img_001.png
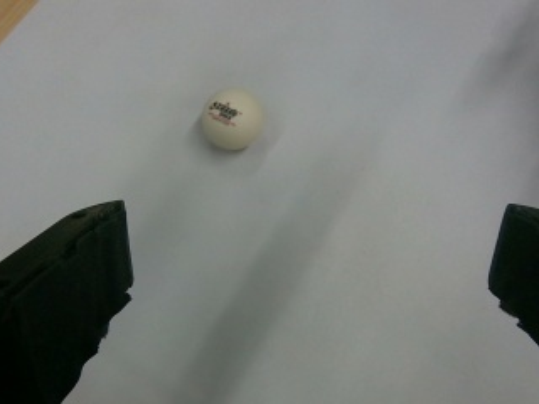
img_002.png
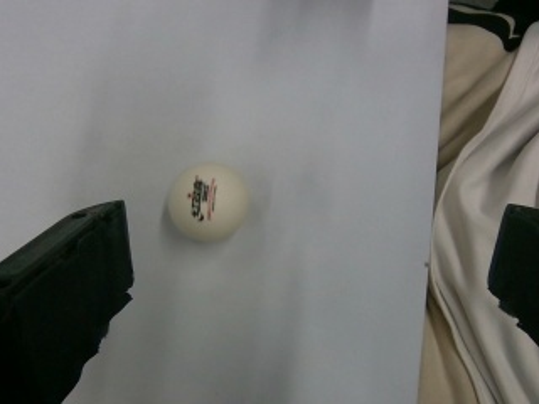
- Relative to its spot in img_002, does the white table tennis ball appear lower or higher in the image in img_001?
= higher
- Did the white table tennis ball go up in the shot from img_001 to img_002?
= no
